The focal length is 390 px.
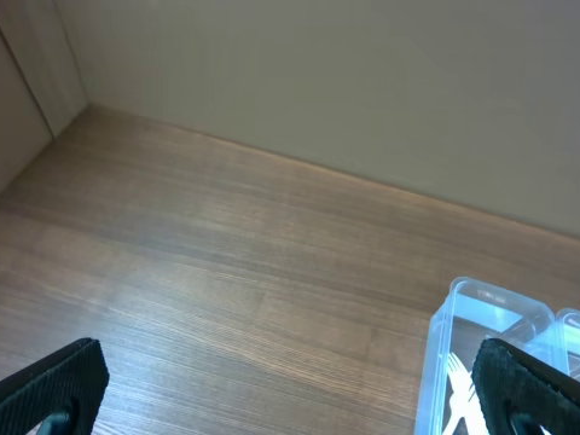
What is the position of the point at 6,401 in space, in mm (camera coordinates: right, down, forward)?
(-47, 30, 64)

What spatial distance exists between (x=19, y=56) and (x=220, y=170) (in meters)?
0.356

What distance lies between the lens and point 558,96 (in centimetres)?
51.3

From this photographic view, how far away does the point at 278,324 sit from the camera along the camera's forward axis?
1.813ft

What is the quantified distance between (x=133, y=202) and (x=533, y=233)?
70.0 cm

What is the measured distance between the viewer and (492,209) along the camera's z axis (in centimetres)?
70.1

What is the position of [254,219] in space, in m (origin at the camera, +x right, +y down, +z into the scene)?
(-0.060, 0.003, 0.660)

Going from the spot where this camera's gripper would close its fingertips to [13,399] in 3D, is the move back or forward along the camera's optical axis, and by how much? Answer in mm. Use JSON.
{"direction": "back", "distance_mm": 29}

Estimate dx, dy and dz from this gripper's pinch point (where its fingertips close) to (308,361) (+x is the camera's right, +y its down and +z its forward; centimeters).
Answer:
(2.5, 16.0, 43.0)

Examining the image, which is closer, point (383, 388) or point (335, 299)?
point (383, 388)

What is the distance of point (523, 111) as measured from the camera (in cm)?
54.3

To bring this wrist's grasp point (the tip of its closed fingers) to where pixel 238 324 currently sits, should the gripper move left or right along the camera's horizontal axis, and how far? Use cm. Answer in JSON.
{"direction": "left", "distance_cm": 7.2}

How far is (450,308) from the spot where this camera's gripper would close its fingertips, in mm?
458

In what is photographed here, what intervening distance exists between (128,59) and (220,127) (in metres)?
0.193

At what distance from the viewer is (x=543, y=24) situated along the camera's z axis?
45.5 centimetres

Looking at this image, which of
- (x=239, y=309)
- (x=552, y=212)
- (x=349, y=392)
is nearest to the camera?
(x=349, y=392)

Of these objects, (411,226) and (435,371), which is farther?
(411,226)

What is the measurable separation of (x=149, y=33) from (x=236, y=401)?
1.864ft

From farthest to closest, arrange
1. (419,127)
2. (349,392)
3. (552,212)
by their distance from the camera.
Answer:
(552,212) → (419,127) → (349,392)

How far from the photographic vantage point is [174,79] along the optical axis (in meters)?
0.686

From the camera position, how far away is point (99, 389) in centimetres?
9.4

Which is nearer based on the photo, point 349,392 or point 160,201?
point 349,392

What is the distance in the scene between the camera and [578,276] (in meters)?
0.644

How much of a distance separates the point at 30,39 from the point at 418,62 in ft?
1.968

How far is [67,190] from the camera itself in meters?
0.667

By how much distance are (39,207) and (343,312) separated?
0.518 meters

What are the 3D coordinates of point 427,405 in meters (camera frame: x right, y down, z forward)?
(0.177, 0.243, 0.501)
